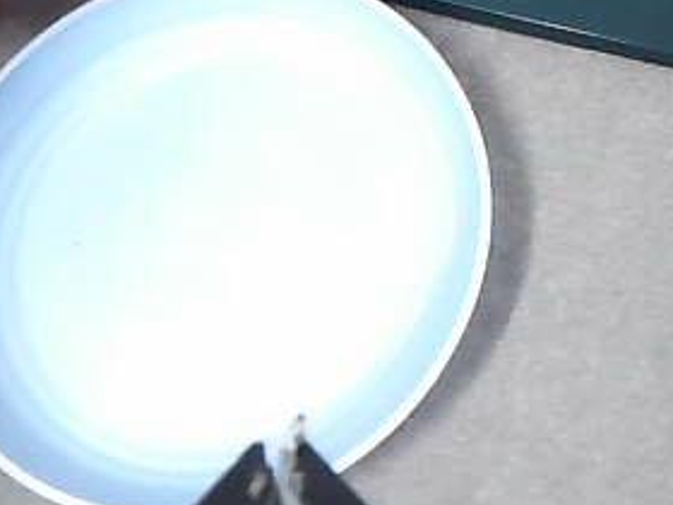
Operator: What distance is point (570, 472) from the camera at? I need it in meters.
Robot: 0.329 meters
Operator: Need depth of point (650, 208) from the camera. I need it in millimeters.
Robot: 352 millimeters
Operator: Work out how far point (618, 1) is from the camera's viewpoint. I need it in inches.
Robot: 14.8 inches
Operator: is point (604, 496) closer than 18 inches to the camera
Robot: yes
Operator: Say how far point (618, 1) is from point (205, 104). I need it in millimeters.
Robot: 149 millimeters
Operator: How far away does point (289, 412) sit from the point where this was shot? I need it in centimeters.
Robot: 35.1 centimeters
